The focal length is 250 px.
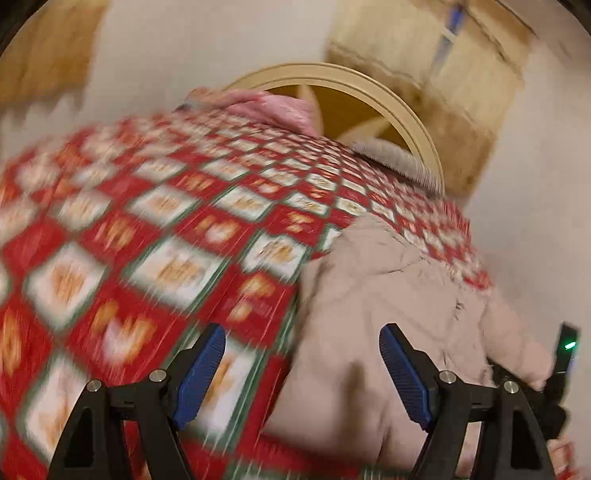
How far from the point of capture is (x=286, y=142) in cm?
92.3

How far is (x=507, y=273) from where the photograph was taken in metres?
1.31

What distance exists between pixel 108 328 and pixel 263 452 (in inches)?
5.98

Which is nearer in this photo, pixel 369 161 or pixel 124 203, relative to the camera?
pixel 124 203

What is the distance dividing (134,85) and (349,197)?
66.64 inches

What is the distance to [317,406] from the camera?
12.1 cm

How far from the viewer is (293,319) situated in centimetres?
22.9

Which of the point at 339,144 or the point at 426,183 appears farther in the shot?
the point at 339,144

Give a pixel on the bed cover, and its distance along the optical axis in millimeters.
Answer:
(139, 245), 232 millimeters

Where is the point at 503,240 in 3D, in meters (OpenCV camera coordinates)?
(1.759, -0.041, 1.511)

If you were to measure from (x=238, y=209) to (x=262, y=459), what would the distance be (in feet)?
1.08

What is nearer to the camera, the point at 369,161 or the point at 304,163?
the point at 304,163

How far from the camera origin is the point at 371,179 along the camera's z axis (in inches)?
37.24

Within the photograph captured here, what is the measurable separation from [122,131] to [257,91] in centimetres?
86.8

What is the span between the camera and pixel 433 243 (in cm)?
62.6

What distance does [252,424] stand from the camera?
13.2 centimetres

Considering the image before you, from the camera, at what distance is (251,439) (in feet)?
0.40

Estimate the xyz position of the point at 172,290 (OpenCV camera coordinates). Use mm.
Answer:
(-117, 45, 207)
